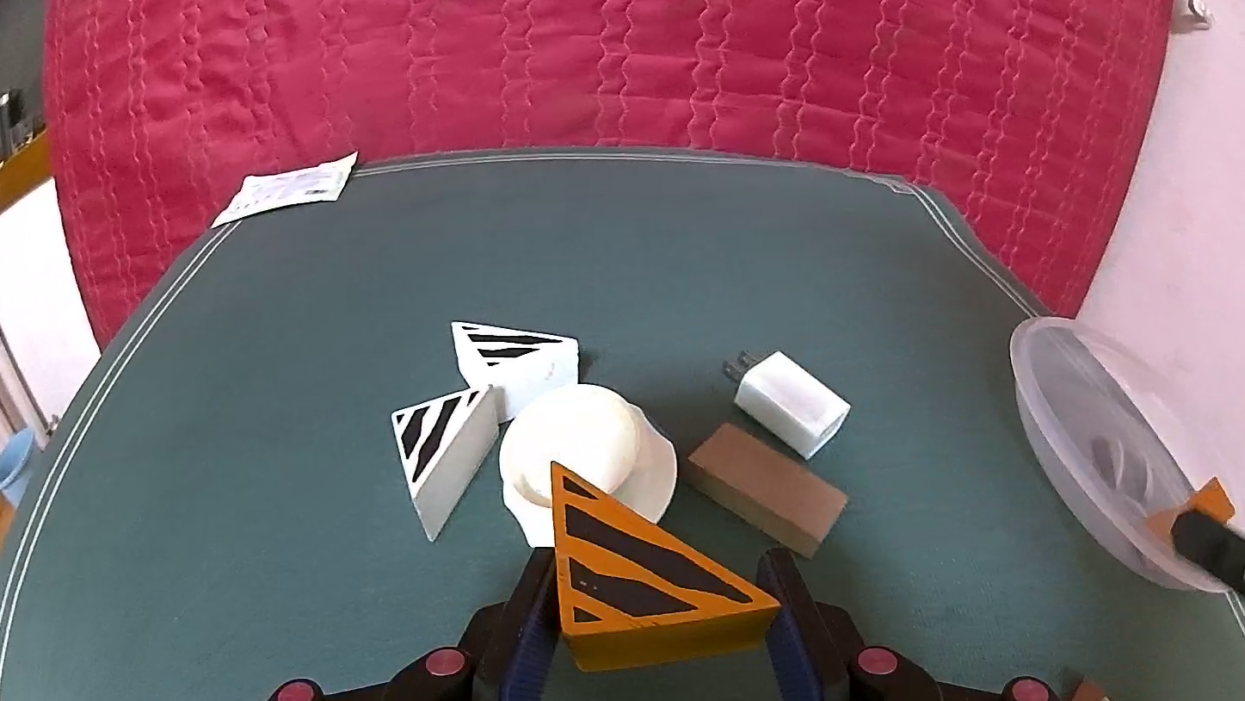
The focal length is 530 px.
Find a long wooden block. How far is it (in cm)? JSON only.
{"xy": [767, 489], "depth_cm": 19.5}
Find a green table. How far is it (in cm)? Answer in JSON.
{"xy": [233, 549], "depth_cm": 15.8}
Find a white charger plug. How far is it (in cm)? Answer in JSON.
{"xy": [792, 403], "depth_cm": 22.0}
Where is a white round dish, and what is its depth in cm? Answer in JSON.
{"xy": [590, 459], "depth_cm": 17.1}
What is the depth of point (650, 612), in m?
0.096
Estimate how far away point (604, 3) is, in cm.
40.5
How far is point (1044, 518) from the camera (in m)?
0.215
